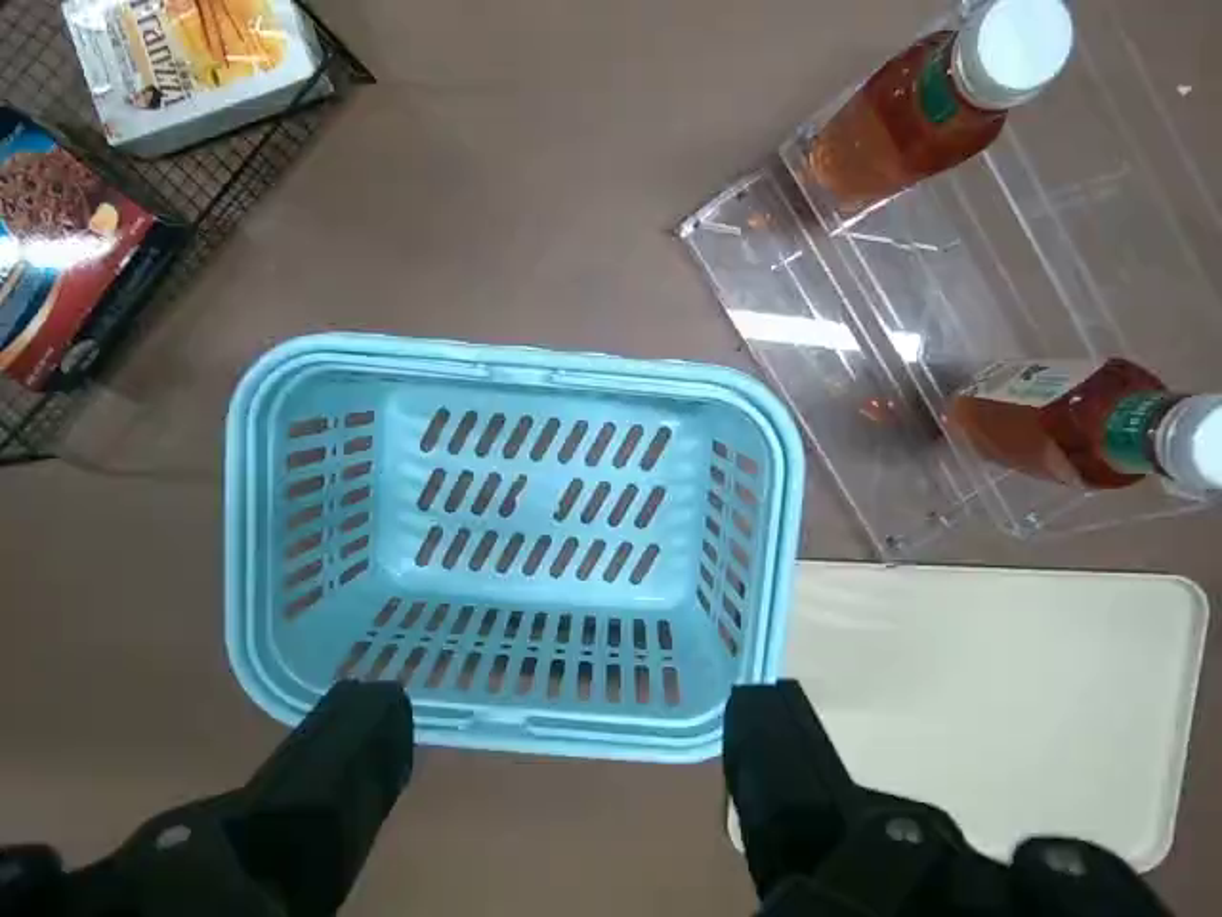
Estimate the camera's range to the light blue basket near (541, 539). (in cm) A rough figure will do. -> About 60 centimetres.
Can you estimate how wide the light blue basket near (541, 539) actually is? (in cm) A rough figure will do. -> About 32 centimetres.
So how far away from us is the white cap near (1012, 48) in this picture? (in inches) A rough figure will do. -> About 11 inches.
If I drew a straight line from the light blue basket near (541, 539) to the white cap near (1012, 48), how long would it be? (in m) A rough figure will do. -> About 0.44 metres.
